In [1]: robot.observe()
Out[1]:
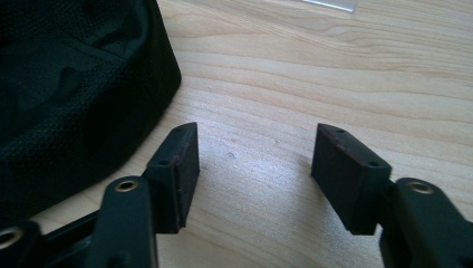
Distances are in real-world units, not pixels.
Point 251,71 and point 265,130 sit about 0.04 meters from each other.
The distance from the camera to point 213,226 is 0.11 meters.
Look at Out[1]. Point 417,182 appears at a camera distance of 0.07 meters.
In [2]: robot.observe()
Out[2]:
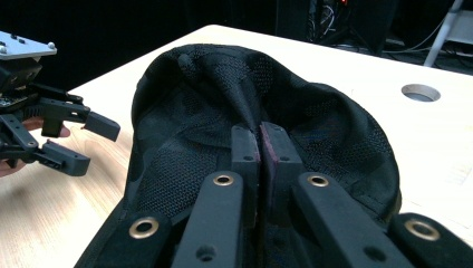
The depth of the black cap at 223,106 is 0.12 meters.
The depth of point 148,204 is 0.09 meters.
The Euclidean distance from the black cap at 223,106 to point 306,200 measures 0.07 meters.
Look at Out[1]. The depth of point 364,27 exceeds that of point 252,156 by 0.05 meters.
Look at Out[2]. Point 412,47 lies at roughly 1.74 meters from the camera.
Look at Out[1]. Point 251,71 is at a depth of 0.15 meters.
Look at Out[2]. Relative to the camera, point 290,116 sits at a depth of 0.14 meters.
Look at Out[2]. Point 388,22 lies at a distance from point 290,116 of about 1.70 meters.
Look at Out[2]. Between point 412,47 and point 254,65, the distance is 2.14 meters.
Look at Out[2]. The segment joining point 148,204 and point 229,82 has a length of 0.06 meters.
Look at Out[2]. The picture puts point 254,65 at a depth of 0.12 meters.
